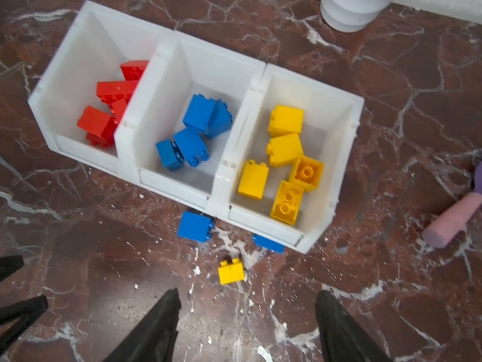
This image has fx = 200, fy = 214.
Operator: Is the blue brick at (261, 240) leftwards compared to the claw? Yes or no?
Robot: no
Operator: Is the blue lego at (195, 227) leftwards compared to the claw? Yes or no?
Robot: yes
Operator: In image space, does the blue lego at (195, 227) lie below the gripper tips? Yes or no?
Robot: no
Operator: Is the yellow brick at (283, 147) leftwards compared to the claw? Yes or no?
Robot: no
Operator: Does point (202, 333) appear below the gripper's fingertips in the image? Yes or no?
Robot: yes
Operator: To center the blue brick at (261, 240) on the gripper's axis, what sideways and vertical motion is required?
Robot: 2.4 cm to the right, 9.8 cm down
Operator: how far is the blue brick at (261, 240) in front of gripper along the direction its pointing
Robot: about 14.6 cm
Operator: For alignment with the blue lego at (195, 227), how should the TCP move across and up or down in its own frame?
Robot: 6.4 cm to the left, 8.6 cm down
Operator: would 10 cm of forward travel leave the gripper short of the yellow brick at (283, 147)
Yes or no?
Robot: yes
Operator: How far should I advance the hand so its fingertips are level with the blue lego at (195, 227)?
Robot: about 15.7 cm
